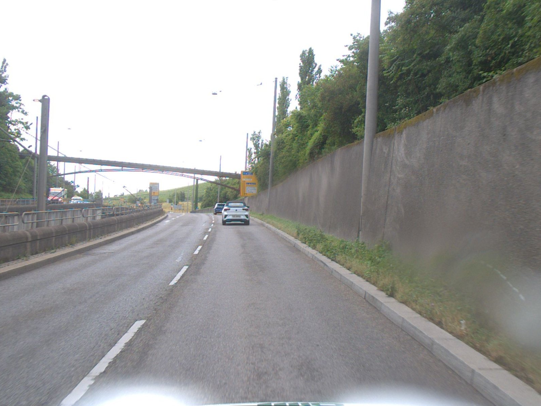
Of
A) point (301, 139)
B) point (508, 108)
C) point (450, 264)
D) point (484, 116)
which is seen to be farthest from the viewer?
point (301, 139)

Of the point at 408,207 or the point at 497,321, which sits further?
the point at 408,207

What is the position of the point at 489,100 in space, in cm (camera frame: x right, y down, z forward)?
(341, -152, 847)

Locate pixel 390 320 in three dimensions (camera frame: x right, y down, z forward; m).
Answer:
(1.60, 1.50, 7.31)

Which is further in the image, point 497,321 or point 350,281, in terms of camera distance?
point 350,281

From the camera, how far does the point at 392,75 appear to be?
57.4 feet

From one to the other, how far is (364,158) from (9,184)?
6364 centimetres

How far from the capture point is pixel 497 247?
7639 mm

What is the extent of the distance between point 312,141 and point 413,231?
80.0 feet

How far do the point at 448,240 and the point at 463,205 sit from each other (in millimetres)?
739

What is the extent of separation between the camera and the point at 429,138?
10990 millimetres

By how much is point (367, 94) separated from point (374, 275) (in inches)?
435

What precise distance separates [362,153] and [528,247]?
1063 centimetres

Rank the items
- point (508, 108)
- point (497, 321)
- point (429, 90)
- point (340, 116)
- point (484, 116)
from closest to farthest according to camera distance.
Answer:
point (497, 321) < point (508, 108) < point (484, 116) < point (429, 90) < point (340, 116)

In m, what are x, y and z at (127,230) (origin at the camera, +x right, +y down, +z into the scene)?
(-6.52, 1.22, 25.01)

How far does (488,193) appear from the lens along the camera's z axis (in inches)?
320

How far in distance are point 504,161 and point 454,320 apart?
2.72m

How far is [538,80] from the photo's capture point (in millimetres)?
7104

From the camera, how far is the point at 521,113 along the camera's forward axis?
292 inches

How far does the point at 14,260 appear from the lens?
1212 centimetres

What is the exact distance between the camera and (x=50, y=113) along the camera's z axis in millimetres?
15633

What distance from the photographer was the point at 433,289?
25.2 ft

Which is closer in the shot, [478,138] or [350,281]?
[478,138]
